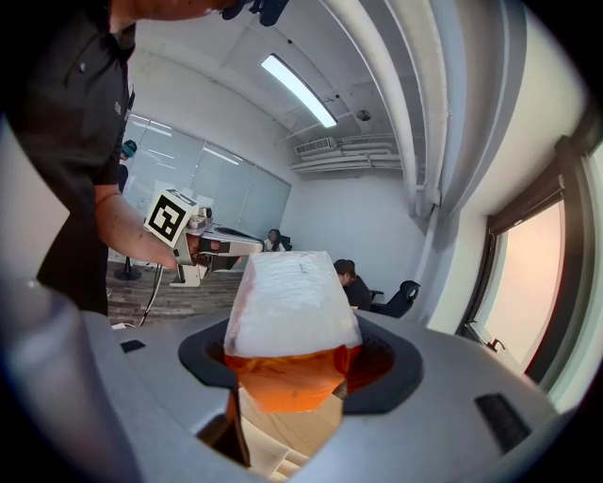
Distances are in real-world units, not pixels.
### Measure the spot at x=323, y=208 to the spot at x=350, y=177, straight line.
Looks like 0.86 m.

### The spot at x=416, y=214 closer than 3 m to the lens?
yes

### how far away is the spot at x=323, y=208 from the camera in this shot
The depth is 3.03 m.

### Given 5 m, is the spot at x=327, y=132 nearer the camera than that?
yes

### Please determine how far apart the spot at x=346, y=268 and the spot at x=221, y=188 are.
They're about 2.60 m apart.

